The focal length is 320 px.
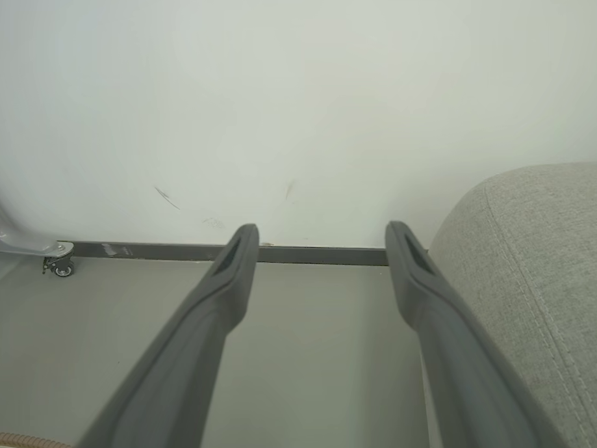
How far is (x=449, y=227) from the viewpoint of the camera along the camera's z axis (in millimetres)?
316

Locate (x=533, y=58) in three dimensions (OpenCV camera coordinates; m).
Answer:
(0.291, -0.206, 0.385)

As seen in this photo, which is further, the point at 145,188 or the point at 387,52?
the point at 145,188

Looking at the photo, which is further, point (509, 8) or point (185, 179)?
point (185, 179)

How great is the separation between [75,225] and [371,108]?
669mm

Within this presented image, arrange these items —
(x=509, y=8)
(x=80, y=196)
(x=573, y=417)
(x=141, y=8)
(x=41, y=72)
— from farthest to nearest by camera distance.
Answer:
(x=80, y=196) → (x=41, y=72) → (x=141, y=8) → (x=509, y=8) → (x=573, y=417)

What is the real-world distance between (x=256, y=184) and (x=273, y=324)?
0.802 feet

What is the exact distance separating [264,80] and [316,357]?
423mm

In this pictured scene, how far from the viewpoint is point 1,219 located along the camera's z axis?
70.2cm

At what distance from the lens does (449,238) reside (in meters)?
0.302

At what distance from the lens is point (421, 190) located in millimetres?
526

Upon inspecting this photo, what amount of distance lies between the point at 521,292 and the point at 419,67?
330 mm

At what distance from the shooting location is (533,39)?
37.3 centimetres

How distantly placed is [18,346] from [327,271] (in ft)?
1.919

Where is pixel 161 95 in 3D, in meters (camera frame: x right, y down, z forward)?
(-0.212, -0.198, 0.497)

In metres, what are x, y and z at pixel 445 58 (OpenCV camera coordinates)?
(0.187, -0.211, 0.403)

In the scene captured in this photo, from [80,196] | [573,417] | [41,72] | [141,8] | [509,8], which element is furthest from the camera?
[80,196]

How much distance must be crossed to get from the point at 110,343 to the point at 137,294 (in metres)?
0.109

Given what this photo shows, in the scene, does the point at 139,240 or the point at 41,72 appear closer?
the point at 41,72

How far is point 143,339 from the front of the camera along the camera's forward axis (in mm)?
561

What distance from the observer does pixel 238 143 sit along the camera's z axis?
20.70 inches

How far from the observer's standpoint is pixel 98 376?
513 millimetres

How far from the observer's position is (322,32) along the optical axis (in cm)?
40.8
